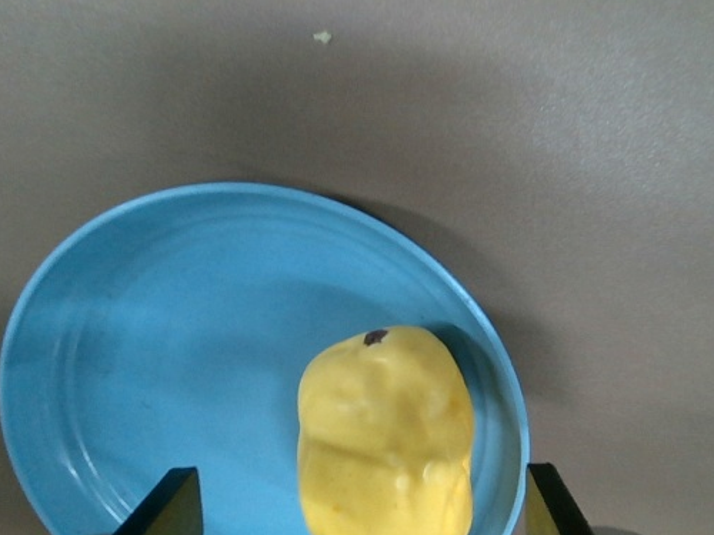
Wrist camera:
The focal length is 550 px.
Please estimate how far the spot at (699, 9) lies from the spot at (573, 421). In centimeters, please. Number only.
15.0

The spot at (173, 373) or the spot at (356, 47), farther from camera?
spot at (173, 373)

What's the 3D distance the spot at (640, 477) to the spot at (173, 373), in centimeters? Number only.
19.2

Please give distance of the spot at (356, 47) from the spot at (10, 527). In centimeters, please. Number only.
26.8

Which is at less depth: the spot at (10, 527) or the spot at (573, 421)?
spot at (573, 421)

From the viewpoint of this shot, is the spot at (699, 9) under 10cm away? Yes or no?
no

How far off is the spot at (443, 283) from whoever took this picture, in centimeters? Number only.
19.2

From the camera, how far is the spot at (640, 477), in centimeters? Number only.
21.1

